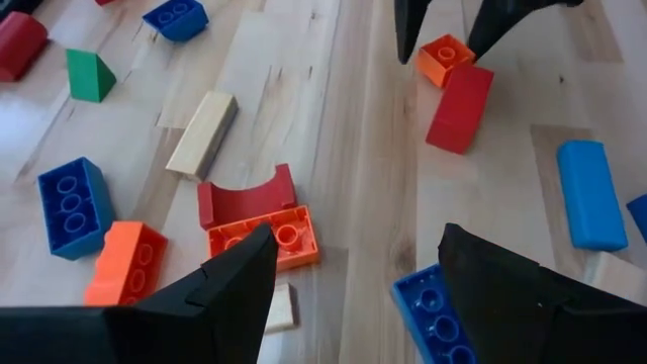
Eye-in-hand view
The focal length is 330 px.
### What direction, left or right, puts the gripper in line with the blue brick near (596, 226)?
Right.

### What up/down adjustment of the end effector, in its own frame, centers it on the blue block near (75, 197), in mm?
27 millimeters down.

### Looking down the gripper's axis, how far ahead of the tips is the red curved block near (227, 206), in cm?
10.2 centimeters.

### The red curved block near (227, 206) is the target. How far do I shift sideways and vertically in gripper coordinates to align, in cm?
7.6 centimeters to the left and 3.2 centimeters down.

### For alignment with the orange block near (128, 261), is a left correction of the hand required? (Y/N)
Y.

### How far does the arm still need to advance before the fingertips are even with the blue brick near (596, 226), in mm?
83 millimeters.

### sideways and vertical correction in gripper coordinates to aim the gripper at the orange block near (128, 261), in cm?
12.4 centimeters to the left and 4.9 centimeters down.

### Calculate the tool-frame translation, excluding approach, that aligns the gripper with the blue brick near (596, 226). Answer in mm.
157 millimeters to the right and 37 millimeters down.

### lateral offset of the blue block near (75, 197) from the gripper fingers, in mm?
180 millimeters to the left.

